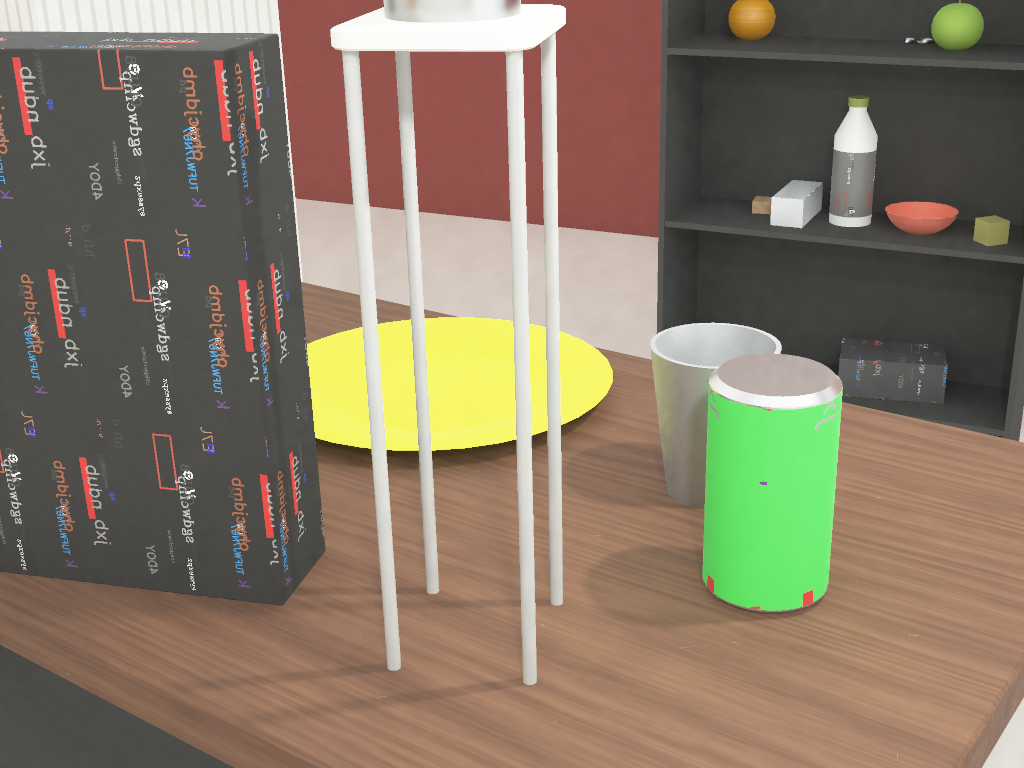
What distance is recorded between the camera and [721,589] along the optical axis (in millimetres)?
683

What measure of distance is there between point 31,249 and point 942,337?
5.744 feet

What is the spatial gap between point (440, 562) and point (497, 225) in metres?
3.463

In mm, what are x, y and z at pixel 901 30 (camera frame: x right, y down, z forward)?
(591, -536, 1994)

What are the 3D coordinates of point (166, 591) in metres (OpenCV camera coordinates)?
(-0.188, 0.113, 0.714)

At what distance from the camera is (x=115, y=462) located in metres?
0.690

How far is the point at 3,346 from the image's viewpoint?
680mm

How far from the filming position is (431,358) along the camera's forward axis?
3.346 ft

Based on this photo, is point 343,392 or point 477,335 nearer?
point 343,392

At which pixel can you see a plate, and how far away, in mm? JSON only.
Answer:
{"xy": [454, 383], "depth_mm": 971}

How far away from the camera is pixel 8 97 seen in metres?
0.624

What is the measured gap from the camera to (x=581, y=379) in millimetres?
951

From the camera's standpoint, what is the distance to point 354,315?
1131 millimetres

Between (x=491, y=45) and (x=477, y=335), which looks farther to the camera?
(x=477, y=335)

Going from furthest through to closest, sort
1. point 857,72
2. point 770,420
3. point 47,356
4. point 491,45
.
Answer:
point 857,72 → point 47,356 → point 770,420 → point 491,45

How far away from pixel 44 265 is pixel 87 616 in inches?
7.33

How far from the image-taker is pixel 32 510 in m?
0.716

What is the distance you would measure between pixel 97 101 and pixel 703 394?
0.359 meters
